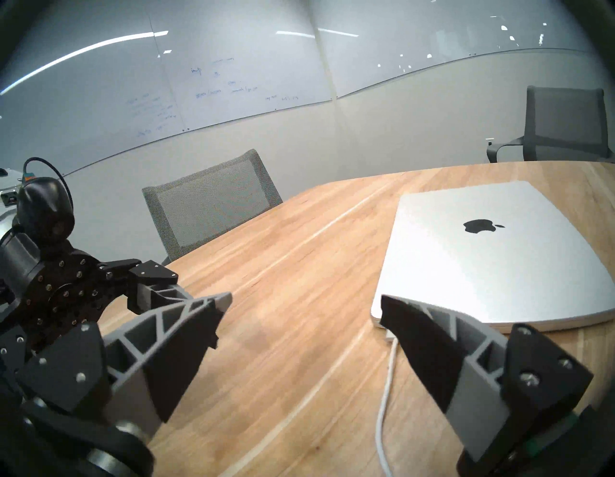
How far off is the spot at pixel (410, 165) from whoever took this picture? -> roughly 229.0 centimetres
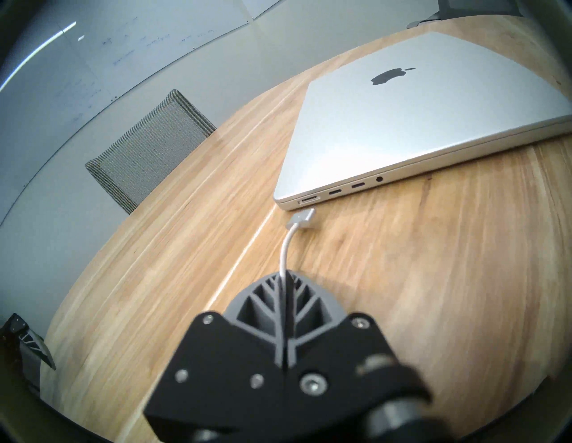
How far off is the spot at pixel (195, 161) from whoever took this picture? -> roughly 49.2 centimetres
